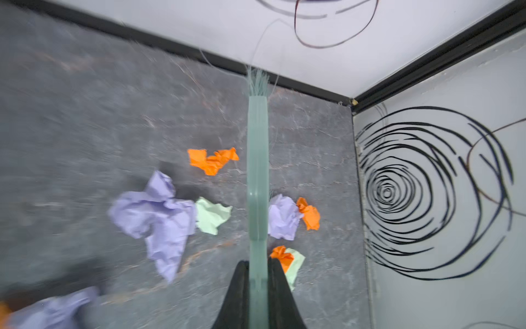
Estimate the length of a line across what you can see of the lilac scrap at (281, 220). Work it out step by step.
Real size: about 6.6 cm
Opposite edges: (275, 237), (290, 198)
Apparent size = sqrt((290 - 275)^2 + (237 - 198)^2) = 42 px
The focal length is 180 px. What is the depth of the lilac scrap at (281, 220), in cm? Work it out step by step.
Distance = focal length * real size / apparent size = 180 * 6.6 / 42 = 28.3 cm
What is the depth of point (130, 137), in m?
0.254
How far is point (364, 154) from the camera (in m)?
0.468
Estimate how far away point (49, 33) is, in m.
0.241
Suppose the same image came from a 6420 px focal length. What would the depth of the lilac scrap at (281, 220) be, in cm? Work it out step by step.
Distance = focal length * real size / apparent size = 6420 * 6.6 / 42 = 1008.9 cm
